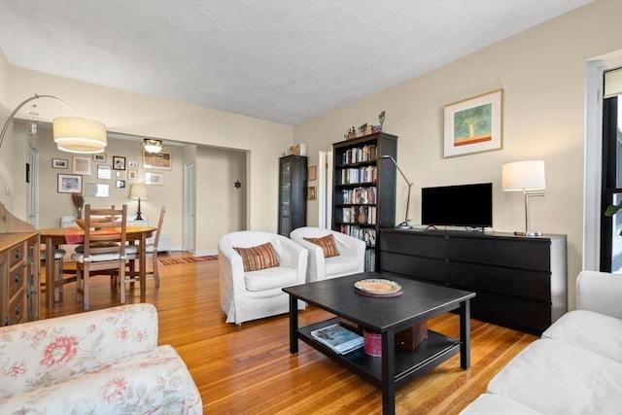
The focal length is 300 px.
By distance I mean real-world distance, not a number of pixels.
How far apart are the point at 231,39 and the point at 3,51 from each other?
2.55 metres

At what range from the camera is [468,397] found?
1628 millimetres

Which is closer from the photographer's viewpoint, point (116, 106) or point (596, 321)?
point (596, 321)

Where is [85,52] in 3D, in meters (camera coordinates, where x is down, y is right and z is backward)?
(-1.69, -2.47, -3.24)

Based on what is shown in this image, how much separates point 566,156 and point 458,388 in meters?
2.24

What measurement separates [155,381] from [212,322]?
2080 mm

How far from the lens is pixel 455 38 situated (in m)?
2.96

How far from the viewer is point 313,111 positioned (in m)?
5.17

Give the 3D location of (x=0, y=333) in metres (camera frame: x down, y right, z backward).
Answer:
(0.44, -1.09, -1.04)

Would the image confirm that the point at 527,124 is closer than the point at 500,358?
No

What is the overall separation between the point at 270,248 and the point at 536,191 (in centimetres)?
265

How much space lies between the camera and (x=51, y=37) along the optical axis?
2.95 m

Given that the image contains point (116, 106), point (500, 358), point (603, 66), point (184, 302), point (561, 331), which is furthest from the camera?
point (116, 106)

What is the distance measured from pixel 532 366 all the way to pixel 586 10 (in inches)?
119

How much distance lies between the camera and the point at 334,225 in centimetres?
462

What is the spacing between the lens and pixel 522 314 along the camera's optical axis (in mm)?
2480

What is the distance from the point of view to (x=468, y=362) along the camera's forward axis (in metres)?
1.93

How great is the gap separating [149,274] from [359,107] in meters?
3.96

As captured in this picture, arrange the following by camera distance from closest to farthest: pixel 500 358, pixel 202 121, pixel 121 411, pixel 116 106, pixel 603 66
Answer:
pixel 121 411
pixel 500 358
pixel 603 66
pixel 116 106
pixel 202 121

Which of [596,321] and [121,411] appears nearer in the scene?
[121,411]

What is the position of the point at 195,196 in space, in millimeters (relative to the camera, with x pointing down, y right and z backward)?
(-239, -2577, -6648)

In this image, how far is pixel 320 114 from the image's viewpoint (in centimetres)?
534

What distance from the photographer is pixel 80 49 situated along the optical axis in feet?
10.4
